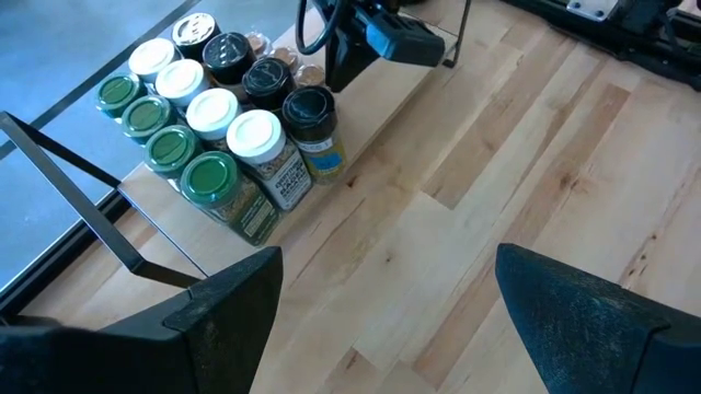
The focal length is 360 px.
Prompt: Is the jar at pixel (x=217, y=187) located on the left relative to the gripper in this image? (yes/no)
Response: Yes.

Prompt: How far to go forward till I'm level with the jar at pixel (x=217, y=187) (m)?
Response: Roughly 0.154 metres ahead of the tips.

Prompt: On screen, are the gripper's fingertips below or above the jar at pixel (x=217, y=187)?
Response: The gripper's fingertips appear below the jar at pixel (x=217, y=187) in the photo.

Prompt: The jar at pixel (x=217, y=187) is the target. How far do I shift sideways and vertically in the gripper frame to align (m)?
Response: Move 0.111 metres left and 0.026 metres down.

